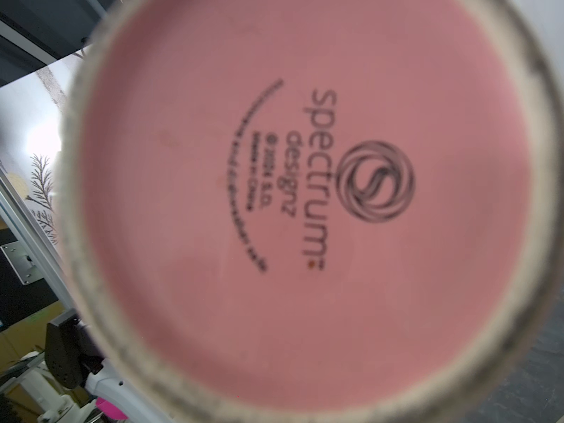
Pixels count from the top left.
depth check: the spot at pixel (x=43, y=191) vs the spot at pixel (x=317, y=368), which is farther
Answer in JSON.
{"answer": "spot at pixel (x=43, y=191)"}

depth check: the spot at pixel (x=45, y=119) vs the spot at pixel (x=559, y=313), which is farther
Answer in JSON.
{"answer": "spot at pixel (x=45, y=119)"}

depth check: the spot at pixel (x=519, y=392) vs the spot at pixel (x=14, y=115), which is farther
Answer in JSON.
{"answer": "spot at pixel (x=14, y=115)"}

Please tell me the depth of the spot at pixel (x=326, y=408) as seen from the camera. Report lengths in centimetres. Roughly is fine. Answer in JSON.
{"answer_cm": 6}

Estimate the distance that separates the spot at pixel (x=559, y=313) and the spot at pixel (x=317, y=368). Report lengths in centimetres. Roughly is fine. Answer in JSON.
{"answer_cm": 57}

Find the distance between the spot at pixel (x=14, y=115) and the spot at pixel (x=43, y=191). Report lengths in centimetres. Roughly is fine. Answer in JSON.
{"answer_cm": 19}

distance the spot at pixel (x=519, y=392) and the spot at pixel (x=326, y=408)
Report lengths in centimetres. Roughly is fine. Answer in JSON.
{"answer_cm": 47}

